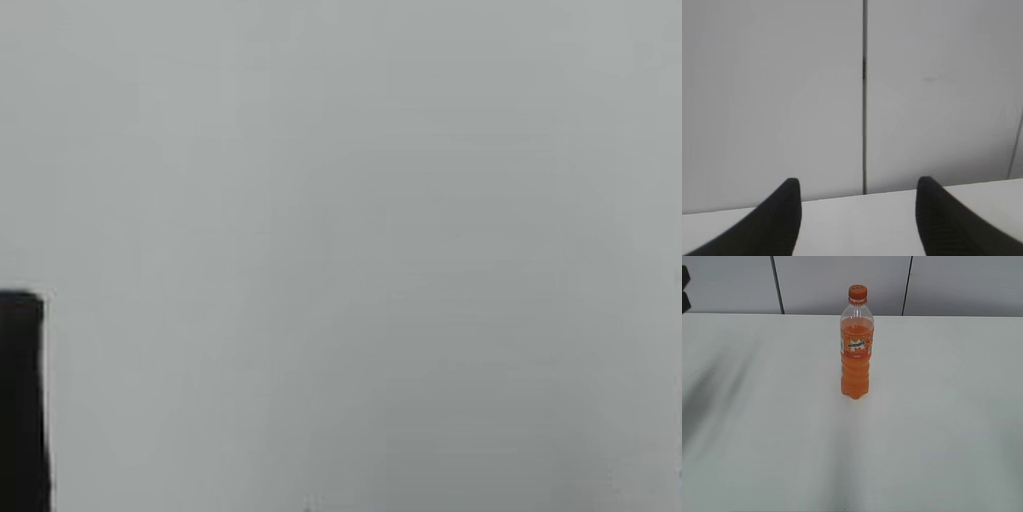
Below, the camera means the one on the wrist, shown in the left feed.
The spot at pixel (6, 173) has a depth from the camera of 40.1 cm.
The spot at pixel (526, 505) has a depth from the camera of 35.0 cm.
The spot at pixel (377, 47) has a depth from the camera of 43.0 cm.
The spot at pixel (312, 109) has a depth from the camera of 41.6 cm.
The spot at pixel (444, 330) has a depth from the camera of 37.6 cm.
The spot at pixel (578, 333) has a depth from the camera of 37.6 cm.
